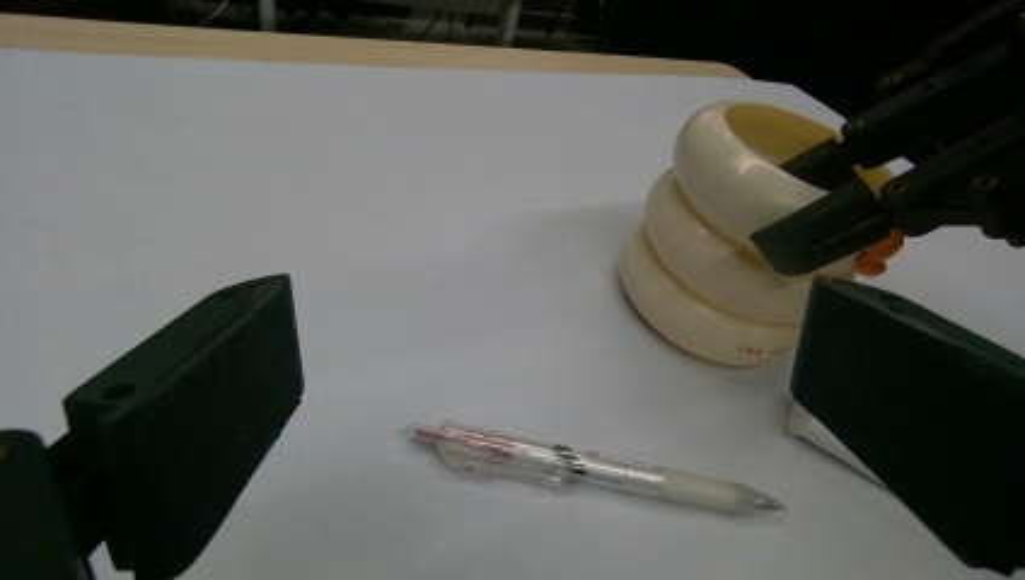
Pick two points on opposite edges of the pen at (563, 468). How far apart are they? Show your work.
Real size ≈ 14.6 cm
Opposite edges: (412, 436), (769, 513)
Size in the image = √((769 - 412)² + (513 - 436)²) = 365 px
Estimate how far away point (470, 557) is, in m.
0.17
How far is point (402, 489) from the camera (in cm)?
18.0
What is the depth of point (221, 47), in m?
0.40
